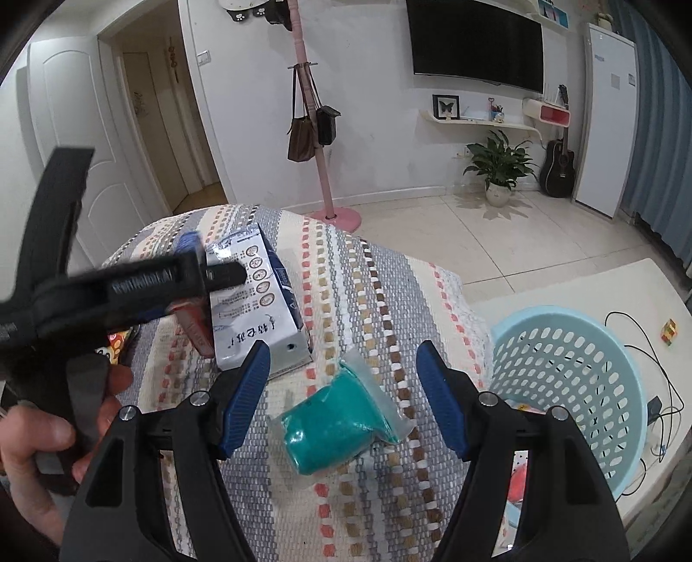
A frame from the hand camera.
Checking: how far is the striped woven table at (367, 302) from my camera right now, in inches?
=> 7.6 inches
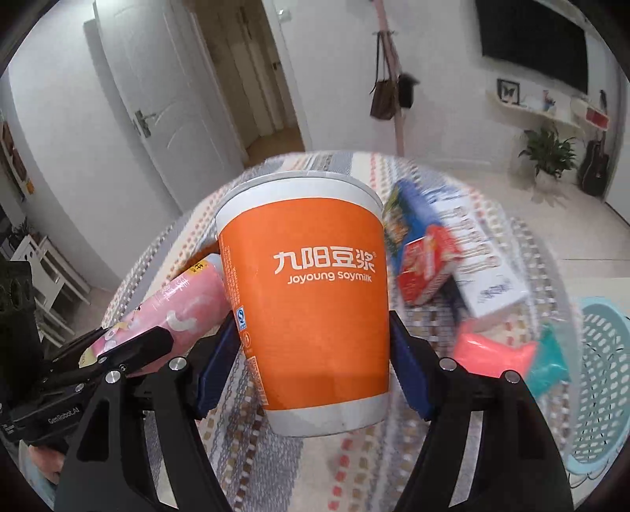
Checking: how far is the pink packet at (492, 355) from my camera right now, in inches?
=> 4.3 inches
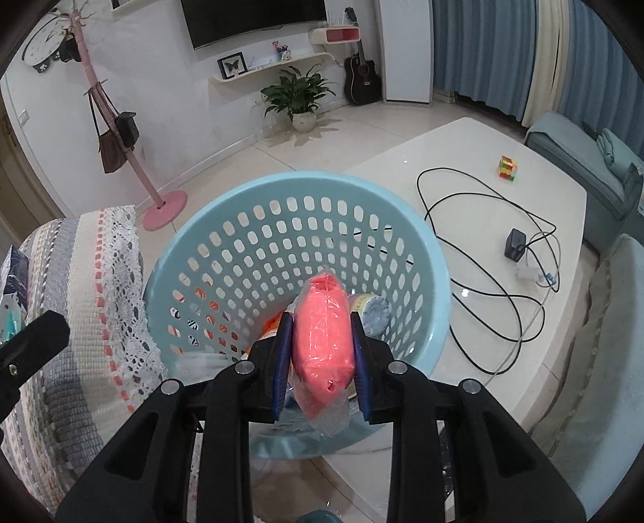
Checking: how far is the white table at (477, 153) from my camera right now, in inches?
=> 27.0 inches
